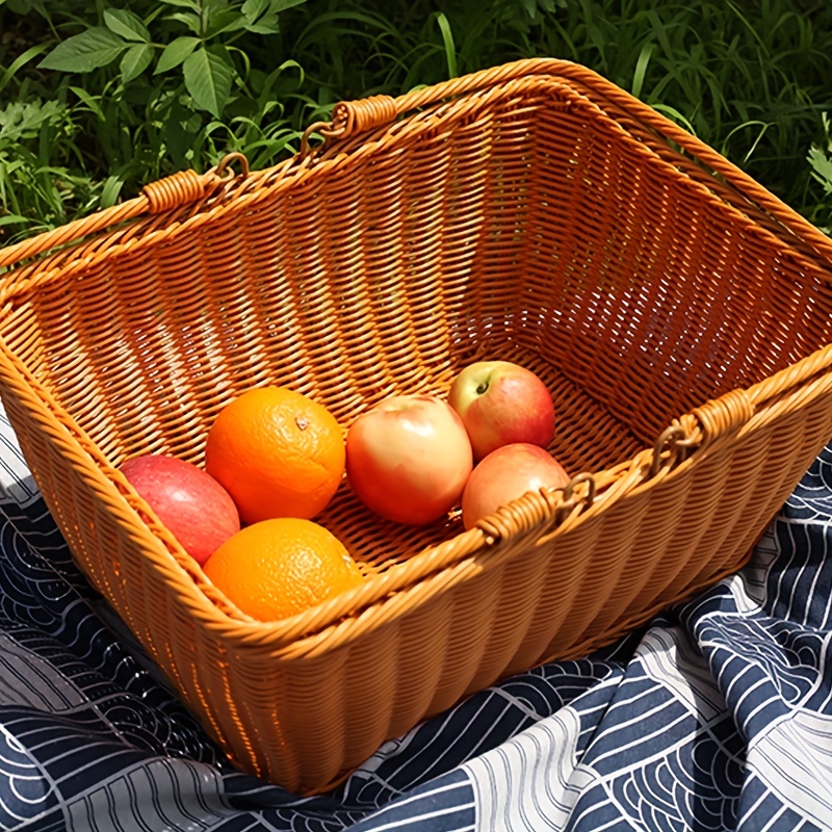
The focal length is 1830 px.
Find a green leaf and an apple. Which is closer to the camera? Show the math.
Green leaf: pixel (85, 51), depth ≈ 122.9 cm
Apple: pixel (409, 459), depth ≈ 108.7 cm
Comparison: 108.7 < 122.9
Closer: apple
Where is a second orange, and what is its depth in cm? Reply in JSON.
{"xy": [276, 453], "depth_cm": 105.7}
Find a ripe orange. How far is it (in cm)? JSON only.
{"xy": [282, 567], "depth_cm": 95.1}
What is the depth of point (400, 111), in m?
1.11
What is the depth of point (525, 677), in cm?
105.0
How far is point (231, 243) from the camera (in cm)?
111.2
